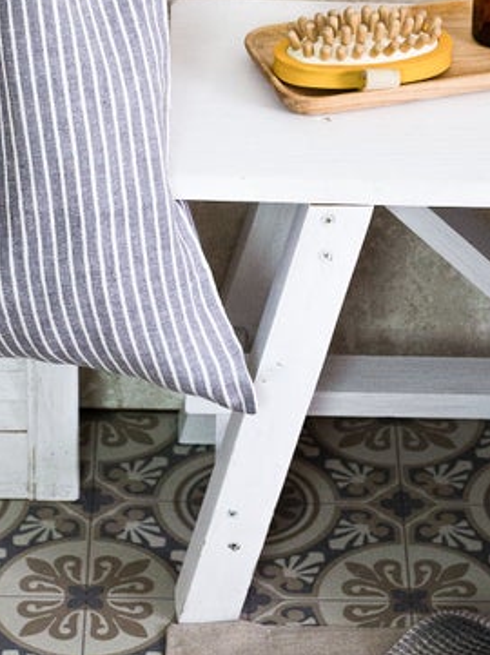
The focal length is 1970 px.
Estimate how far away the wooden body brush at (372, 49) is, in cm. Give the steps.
Edge pixels: (272, 54), (452, 43)
Physical size across the view ≈ 16.1 cm
Apparent size = √((452 - 272)² + (54 - 43)²) = 180 px
Depth = focal length · physical size / apparent size = 1970 · 16.1 / 180 = 176.2 cm
